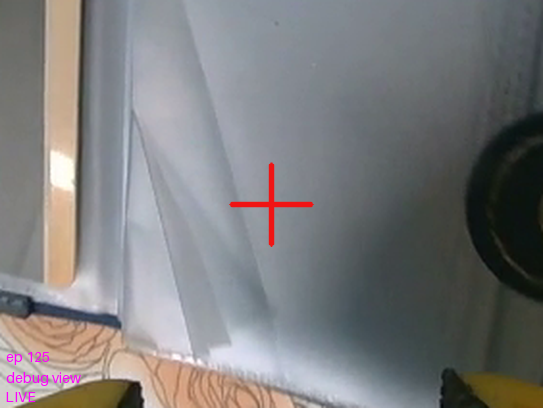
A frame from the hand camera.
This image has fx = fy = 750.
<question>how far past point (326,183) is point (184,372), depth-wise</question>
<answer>Point (184,372) sits 34 mm further back.</answer>
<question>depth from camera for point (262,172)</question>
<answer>It's roughly 112 mm from the lens.</answer>
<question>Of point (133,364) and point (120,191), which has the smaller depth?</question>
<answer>I'd say point (120,191).</answer>
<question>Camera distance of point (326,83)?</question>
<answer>Somewhere near 105 mm.</answer>
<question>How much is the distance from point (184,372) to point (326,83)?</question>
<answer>Looks like 65 mm.</answer>
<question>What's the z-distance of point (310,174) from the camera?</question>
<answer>Estimated at 110 mm.</answer>
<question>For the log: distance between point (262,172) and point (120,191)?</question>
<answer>Roughly 28 mm in a straight line.</answer>
